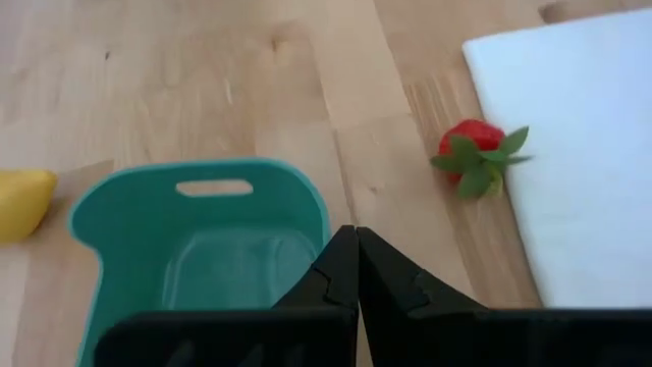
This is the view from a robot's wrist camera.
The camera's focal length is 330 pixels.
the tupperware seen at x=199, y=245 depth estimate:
16.8 cm
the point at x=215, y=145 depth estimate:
19.6 cm
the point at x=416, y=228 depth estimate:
16.0 cm
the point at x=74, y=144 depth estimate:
21.4 cm
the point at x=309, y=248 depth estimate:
15.8 cm
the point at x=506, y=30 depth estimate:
19.3 cm
